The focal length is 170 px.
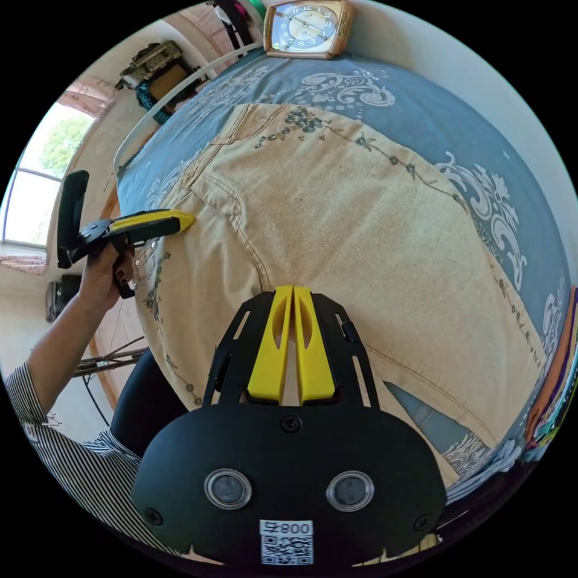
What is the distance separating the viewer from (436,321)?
0.152m

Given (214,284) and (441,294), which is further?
(214,284)

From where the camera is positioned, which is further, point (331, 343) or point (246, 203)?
point (246, 203)

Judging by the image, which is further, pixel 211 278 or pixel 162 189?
pixel 162 189

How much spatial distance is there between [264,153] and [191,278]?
0.229 meters

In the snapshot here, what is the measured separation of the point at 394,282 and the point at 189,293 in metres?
0.275

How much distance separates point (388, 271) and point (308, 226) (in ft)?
0.363

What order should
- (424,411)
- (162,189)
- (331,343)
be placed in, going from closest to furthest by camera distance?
(331,343) < (424,411) < (162,189)

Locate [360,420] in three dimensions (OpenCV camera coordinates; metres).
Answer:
(0.024, 0.044, 0.043)

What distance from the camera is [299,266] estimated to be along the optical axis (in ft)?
0.660

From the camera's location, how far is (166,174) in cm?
31.4

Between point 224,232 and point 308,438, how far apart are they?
24.1 centimetres

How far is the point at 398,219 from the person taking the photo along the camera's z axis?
0.578 feet

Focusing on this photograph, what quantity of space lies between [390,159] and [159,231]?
0.345 m

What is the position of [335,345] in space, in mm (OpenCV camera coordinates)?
(22, 27, 76)

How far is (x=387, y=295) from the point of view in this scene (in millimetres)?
173

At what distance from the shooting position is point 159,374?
26.2cm

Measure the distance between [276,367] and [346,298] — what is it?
14.0cm

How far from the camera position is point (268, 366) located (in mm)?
67

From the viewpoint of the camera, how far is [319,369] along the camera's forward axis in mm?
66

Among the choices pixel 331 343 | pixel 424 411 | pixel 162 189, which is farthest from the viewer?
pixel 162 189

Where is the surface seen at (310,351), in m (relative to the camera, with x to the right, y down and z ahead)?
(0.010, 0.028, 0.074)

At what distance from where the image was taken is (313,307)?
9.9 centimetres
